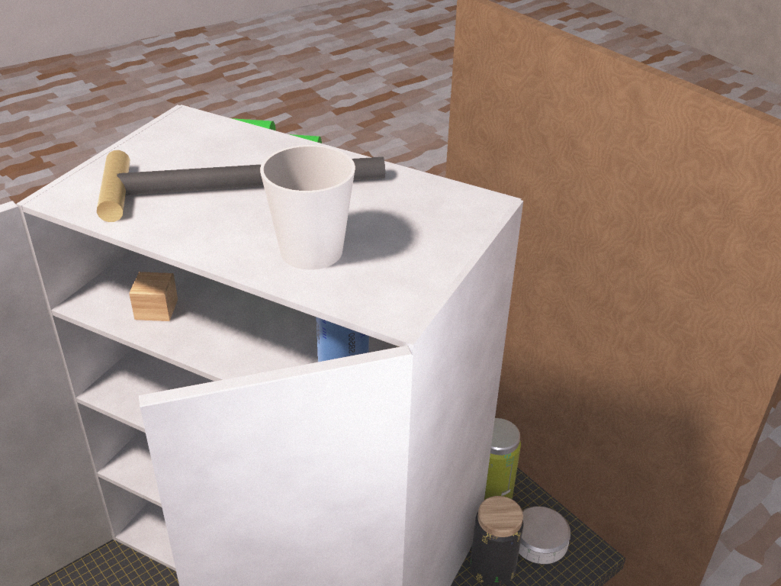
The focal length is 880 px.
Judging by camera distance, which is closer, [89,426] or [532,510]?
[89,426]

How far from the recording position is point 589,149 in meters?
1.451

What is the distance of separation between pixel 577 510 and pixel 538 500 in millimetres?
516

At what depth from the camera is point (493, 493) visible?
1.341 m

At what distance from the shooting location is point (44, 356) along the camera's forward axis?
107.8 centimetres

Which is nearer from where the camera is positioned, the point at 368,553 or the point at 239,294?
the point at 368,553

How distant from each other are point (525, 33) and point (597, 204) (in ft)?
1.016

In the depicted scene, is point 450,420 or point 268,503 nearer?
point 268,503

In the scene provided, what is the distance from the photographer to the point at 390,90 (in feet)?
13.415

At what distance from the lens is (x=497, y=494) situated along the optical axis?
4.409ft

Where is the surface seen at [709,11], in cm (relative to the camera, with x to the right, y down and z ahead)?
(160.3, -141.5, 441.2)

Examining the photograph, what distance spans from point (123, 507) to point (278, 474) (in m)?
0.593

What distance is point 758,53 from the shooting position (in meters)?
4.255

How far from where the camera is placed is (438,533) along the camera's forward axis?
43.34 inches

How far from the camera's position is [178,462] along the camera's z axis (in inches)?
30.46

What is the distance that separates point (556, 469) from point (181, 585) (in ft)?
3.753

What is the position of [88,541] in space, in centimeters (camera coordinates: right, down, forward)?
(-44.3, 36.4, 128.8)

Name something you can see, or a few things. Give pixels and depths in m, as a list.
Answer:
- jar (496,541): 1.202 m
- hammer (190,180): 0.969 m
